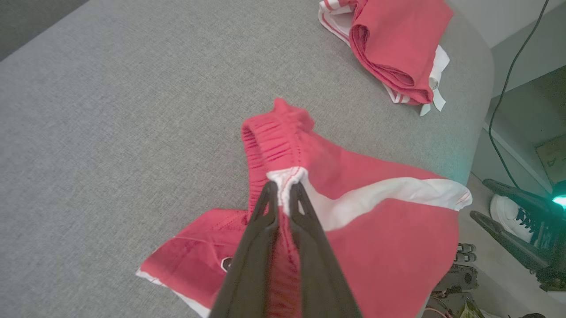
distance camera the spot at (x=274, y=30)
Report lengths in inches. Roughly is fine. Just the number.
9
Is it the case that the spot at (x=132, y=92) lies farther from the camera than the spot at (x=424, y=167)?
nope
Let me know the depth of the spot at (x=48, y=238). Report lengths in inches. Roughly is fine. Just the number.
6
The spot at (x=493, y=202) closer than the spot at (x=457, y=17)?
nope
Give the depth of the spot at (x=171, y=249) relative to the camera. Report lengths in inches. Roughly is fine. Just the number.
6
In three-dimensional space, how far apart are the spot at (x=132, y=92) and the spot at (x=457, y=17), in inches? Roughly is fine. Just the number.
21
